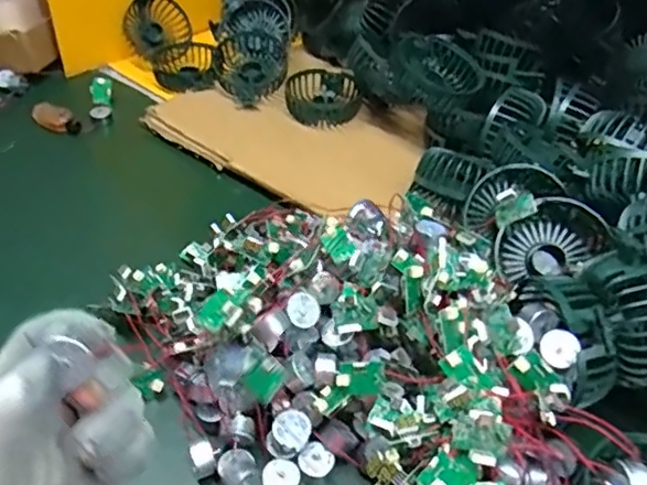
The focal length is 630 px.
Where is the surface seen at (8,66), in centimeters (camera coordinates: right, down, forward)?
(-40.5, -22.6, 81.0)

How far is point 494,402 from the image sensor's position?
1.192 ft

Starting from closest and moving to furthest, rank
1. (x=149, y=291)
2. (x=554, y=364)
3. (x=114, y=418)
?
1. (x=114, y=418)
2. (x=554, y=364)
3. (x=149, y=291)

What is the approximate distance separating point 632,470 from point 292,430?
0.199 meters

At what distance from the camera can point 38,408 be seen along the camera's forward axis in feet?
0.775

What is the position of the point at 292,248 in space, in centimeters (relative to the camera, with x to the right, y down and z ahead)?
(-2.2, 0.4, 45.7)

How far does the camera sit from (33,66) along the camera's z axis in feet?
2.713

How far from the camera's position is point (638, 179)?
1.479 ft

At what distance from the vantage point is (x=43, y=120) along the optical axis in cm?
72.1

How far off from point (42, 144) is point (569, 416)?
2.020 ft

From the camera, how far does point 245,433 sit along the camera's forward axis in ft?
1.334

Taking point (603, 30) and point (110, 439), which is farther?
point (603, 30)

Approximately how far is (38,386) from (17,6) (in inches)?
33.43

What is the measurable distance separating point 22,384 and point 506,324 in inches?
10.78

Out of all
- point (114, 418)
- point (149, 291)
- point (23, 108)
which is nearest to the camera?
point (114, 418)

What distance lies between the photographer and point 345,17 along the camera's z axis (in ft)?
2.621

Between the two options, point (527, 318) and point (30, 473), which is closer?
point (30, 473)

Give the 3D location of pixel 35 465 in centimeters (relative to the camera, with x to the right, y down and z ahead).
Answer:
(-11.0, 8.5, 24.1)

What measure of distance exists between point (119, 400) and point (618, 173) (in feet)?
1.258

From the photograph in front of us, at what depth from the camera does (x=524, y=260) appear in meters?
0.508

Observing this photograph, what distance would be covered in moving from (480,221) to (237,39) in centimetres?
43.4

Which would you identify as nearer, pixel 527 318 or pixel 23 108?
pixel 527 318

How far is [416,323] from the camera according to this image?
404 mm
